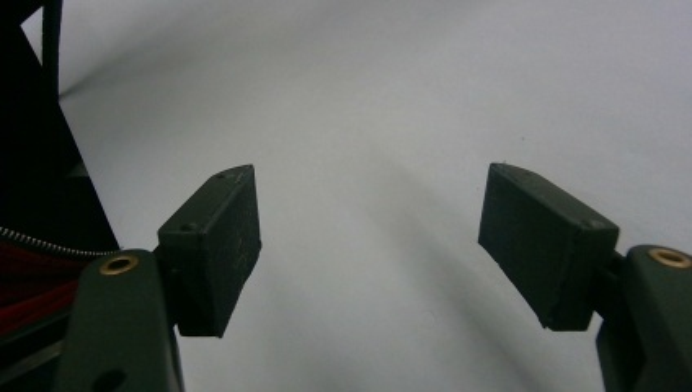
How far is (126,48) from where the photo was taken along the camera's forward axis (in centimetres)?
31.7

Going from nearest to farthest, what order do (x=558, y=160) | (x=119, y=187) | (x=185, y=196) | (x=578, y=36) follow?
(x=558, y=160) < (x=578, y=36) < (x=185, y=196) < (x=119, y=187)

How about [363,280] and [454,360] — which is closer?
[454,360]

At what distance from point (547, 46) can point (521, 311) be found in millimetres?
132

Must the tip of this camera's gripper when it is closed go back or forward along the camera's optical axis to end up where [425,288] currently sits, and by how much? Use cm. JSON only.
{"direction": "forward", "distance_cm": 3.2}

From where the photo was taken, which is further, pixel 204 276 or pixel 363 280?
pixel 363 280

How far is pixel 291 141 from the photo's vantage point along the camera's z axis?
203mm

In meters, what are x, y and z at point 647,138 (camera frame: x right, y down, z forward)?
(0.122, -0.023, 0.142)

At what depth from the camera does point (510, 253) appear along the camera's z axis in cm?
9.2

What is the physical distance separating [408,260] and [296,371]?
0.065m

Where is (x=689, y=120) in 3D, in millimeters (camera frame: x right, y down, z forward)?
(137, -30, 140)

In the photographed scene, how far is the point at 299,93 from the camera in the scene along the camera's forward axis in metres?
0.218

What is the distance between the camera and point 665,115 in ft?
0.472

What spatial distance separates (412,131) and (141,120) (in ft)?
0.664

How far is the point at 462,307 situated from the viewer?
0.136 meters

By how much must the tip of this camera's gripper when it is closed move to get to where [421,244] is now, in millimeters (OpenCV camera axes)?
(24, 14, 40)

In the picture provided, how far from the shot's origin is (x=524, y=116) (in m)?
0.164

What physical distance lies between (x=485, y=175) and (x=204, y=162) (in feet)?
0.528

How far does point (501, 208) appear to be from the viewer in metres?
0.094

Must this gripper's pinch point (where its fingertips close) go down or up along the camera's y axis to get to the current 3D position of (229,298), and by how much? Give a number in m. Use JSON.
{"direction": "down", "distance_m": 0.017}

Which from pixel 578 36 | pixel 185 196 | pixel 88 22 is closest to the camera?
pixel 578 36

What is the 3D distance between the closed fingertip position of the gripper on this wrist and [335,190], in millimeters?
69

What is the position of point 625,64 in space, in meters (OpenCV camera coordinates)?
(0.127, -0.059, 0.159)

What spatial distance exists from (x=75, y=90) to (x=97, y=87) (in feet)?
0.091

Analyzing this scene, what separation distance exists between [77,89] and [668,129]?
1.347 feet

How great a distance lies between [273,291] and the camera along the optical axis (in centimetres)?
16.5

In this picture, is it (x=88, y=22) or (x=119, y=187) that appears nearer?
(x=119, y=187)
